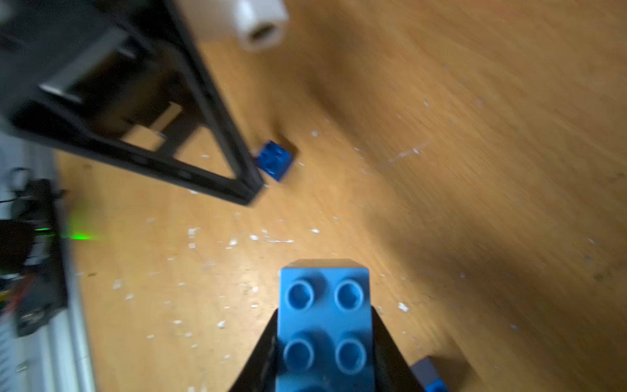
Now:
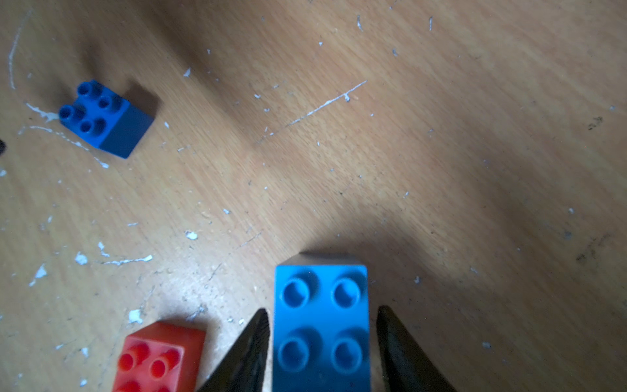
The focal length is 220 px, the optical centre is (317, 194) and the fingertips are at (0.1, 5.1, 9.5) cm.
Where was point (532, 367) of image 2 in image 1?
[551, 348]
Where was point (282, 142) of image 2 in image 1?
[372, 178]
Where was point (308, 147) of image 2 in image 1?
[388, 182]
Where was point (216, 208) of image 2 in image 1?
[329, 216]
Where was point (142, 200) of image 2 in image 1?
[287, 207]
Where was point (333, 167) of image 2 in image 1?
[405, 196]
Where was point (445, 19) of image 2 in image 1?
[491, 99]
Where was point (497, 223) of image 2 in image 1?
[527, 244]
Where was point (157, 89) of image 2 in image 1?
[297, 143]
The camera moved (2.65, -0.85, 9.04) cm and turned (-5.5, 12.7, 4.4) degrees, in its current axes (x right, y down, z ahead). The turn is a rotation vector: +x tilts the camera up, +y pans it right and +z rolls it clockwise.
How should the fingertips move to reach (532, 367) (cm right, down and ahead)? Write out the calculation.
Same point in image 1: (551, 348)
Lens distortion: small
Without the rotation = (551, 348) rotated by (5.5, -12.7, -4.4) degrees = (465, 283)
Shift in y = 283 - 367 = -84 px
Pixels from centre = 283 - 194 = 89 px
Depth = (focal length × move down - pixels from centre × move ahead) / shift = (220 × (-0.85) - 89 × 9.04) / (-84) = (-187 - 804.56) / (-84) = -991.56 / (-84) = 11.8 cm
Right of the camera ≈ 11.6 cm
Down from the camera ≈ 8.7 cm
From the fingertips = (right, down, depth) - fingertips = (11.6, 8.7, 11.8) - (0.1, 5.1, 9.5) = (11.5, 3.6, 2.3) cm
Between the fingers? no
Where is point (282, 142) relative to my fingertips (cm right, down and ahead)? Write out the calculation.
Same point in image 1: (372, 178)
Lens distortion: small
Without the rotation = (372, 178) rotated by (5.5, -12.7, -4.4) degrees = (320, 155)
Shift in x = 320 - 282 = 38 px
Pixels from centre = 320 - 317 = 3 px
Depth = (focal length × move right - pixels from centre × move ahead) / shift = (220 × 2.65 - 3 × 9.04) / 38 = (583 - 27.12) / 38 = 555.88 / 38 = 14.6 cm
Right of the camera ≈ -2.3 cm
Down from the camera ≈ -3.2 cm
From the fingertips = (right, down, depth) - fingertips = (-2.3, -3.2, 14.6) - (0.1, 5.1, 9.5) = (-2.4, -8.3, 5.1) cm
Between the fingers? no
